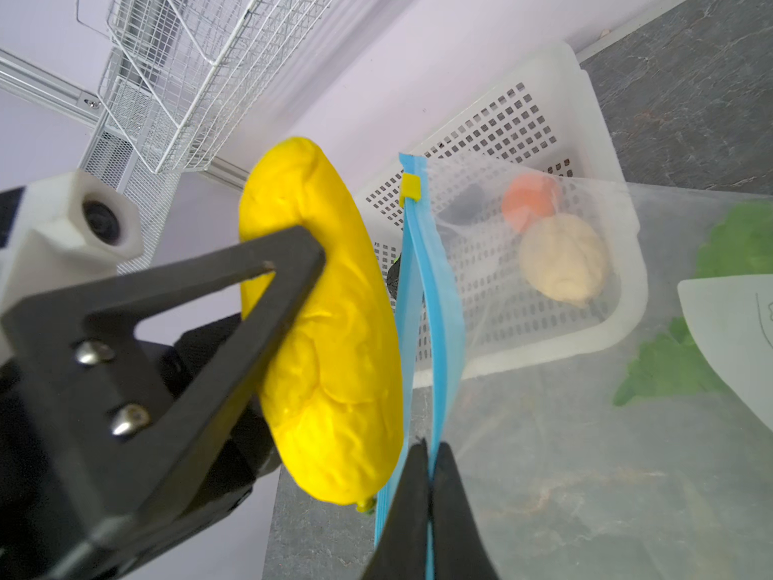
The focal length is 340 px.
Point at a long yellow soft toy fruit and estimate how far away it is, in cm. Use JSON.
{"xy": [323, 334], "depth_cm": 10.5}
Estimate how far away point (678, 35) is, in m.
0.332
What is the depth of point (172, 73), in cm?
48.0
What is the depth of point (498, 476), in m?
0.332
